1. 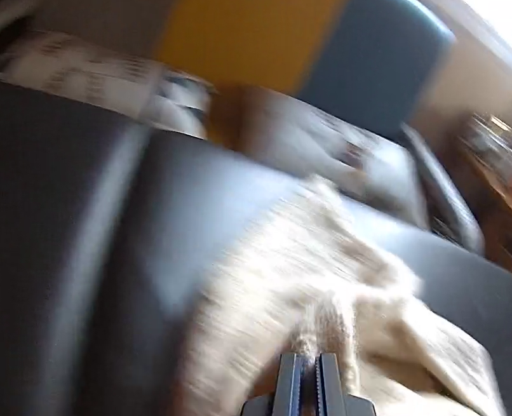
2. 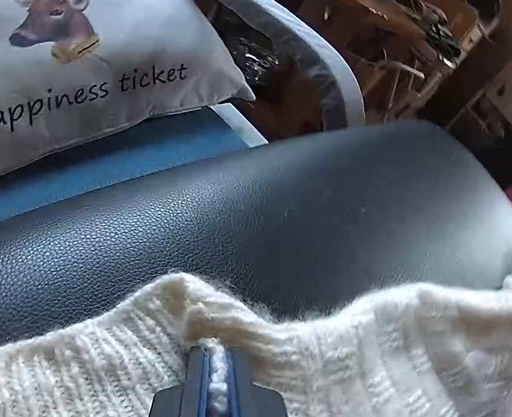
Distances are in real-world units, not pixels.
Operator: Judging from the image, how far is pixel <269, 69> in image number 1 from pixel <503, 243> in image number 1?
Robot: Straight line: 114.8 centimeters.
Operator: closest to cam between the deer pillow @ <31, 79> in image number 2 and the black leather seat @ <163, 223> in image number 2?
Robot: The black leather seat.
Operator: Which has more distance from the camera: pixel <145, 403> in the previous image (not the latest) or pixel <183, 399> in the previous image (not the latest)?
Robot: That's pixel <145, 403> in the previous image (not the latest).
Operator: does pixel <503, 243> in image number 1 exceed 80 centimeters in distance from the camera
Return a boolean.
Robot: True
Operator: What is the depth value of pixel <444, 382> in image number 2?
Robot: Approximately 16.5 centimeters.
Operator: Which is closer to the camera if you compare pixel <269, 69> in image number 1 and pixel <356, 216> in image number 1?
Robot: Pixel <356, 216> in image number 1 is closer.
